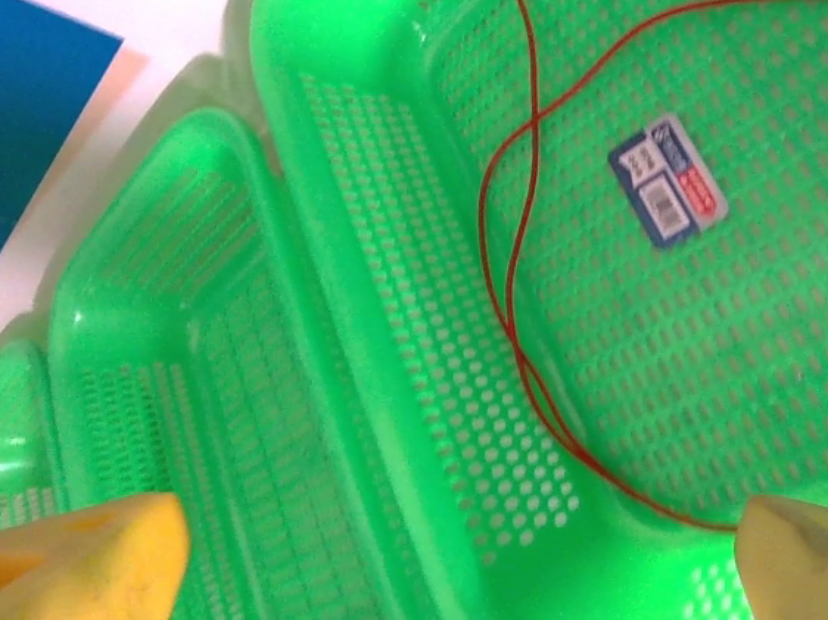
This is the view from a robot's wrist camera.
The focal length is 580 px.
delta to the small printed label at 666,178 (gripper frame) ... Right 3.6 inches, up 0.5 inches, forward 7.5 inches.
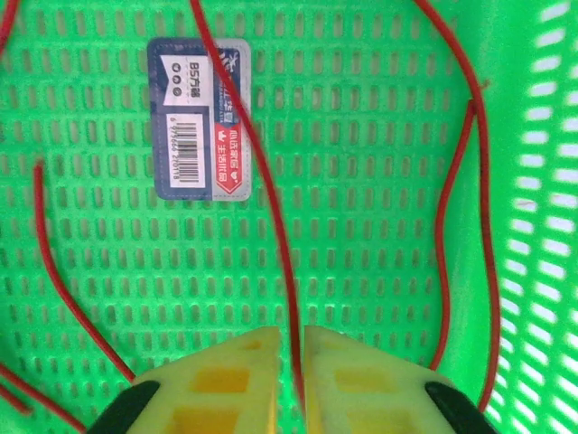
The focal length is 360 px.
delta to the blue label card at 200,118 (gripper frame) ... Left 1.2 inches, up 1.9 inches, forward 2.2 inches.
